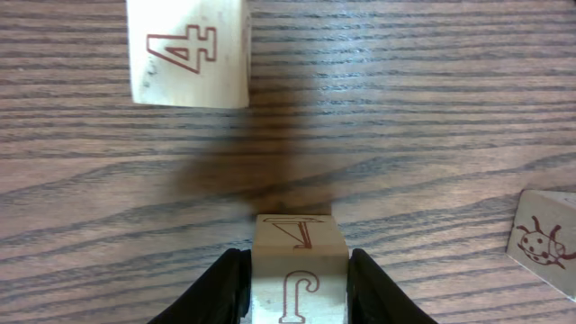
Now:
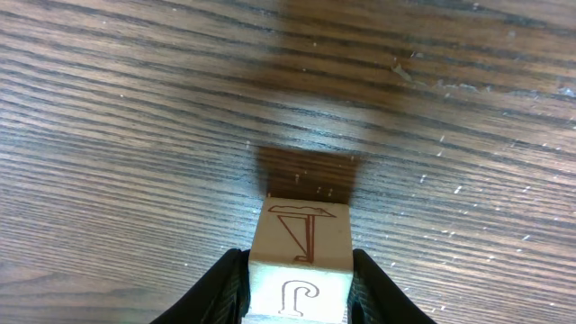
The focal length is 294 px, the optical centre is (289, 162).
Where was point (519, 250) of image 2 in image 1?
out of view
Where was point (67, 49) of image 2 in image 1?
out of view
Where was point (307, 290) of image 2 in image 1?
moved
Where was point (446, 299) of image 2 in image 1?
out of view
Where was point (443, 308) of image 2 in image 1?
out of view
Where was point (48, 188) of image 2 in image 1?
out of view
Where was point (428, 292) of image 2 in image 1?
out of view
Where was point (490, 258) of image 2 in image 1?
out of view
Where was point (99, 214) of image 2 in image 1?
out of view
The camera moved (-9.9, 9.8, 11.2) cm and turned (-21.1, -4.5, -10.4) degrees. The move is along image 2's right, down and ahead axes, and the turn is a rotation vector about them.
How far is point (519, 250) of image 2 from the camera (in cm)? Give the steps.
In image 1: out of view, so can't triangulate
Depth by eye ≈ 10.9 cm
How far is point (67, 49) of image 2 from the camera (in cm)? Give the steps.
In image 1: out of view, so can't triangulate
Depth by eye ≈ 8.6 cm
